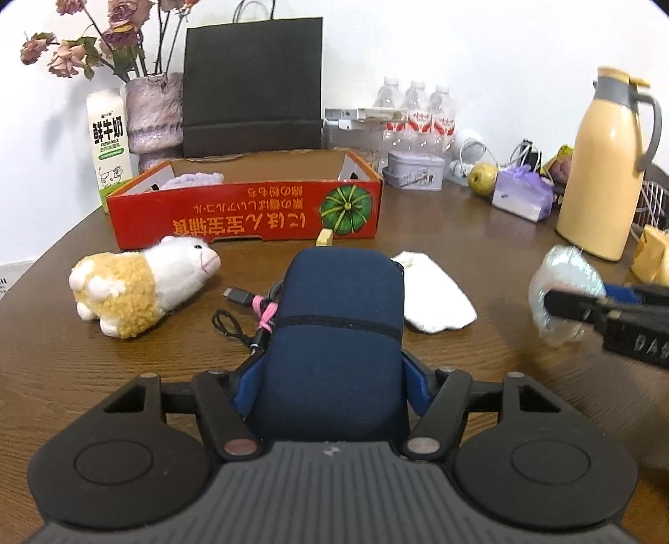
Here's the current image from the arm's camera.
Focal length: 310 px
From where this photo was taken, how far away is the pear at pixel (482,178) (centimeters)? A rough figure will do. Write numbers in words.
fifty-four centimetres
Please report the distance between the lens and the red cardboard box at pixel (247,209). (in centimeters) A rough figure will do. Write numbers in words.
thirty-two centimetres
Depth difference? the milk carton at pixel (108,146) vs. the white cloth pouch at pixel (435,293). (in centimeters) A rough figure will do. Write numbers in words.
sixteen centimetres
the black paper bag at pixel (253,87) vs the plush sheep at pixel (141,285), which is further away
the black paper bag
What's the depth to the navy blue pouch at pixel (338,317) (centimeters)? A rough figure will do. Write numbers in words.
fourteen centimetres
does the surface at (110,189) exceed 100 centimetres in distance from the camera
no
